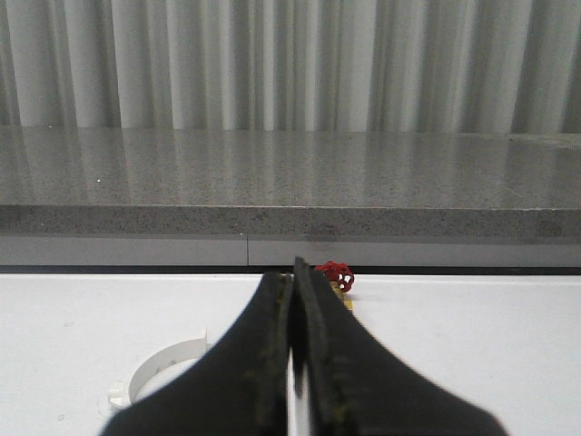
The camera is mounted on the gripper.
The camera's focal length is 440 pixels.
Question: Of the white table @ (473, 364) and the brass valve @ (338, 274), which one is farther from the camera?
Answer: The brass valve.

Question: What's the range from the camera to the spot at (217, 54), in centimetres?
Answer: 105.1 cm.

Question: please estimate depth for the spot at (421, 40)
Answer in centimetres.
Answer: 104.6 cm.

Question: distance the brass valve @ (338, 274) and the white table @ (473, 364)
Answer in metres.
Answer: 0.167 m.

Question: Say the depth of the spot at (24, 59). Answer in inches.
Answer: 41.3 in.

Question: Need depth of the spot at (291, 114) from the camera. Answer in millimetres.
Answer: 1120 mm.

